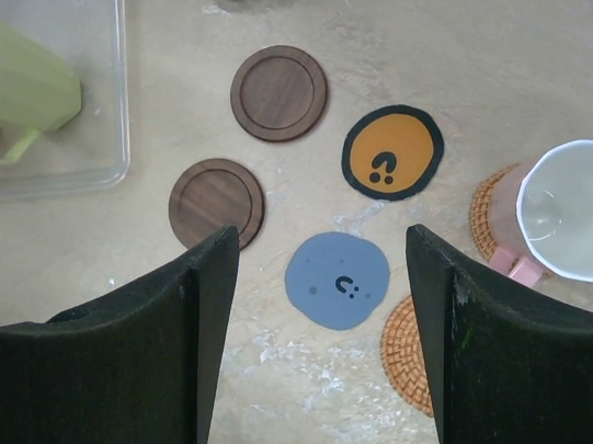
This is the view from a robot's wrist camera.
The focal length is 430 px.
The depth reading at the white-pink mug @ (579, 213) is 31.8 cm.
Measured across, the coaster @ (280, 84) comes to 8.9 cm.
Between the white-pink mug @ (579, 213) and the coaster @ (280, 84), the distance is 26.7 cm.
